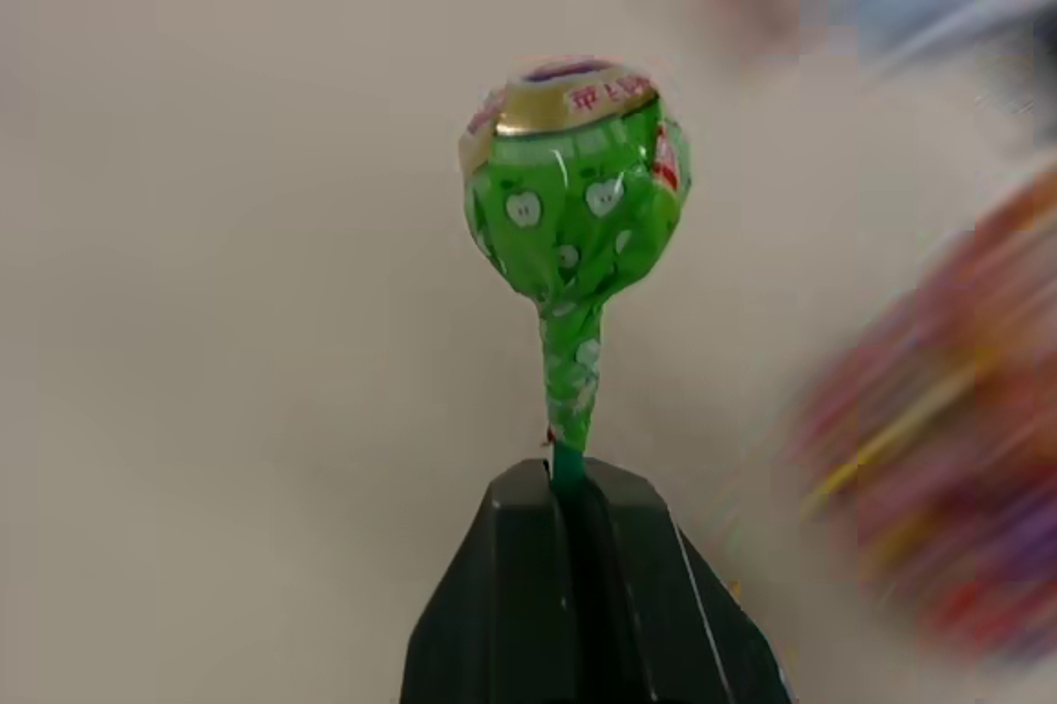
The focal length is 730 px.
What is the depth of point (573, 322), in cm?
8.6
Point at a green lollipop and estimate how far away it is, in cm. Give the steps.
Position in the image: (575, 180)
Edge pixels: (507, 282), (681, 213)
Apparent size = sqrt((681 - 507)**2 + (282 - 213)**2) = 187 px
Actual size ~ 2.2 cm
Distance from the camera = focal length * actual size / apparent size = 730 * 2.2 / 187 = 8.6 cm
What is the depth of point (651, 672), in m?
0.060
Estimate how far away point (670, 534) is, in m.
0.072
